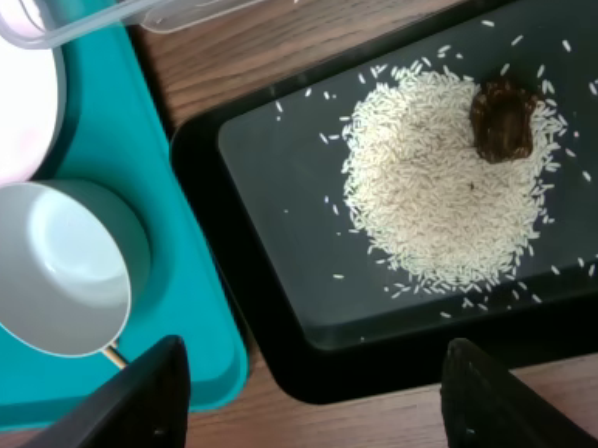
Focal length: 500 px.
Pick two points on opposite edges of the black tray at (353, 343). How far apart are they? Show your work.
True size ≈ 19.2 cm
Opposite edges: (446, 10), (524, 363)
Apparent size = sqrt((524 - 446)^2 + (363 - 10)^2) = 362 px
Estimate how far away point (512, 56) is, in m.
0.254
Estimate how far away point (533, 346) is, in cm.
27.4
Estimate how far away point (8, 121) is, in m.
0.332
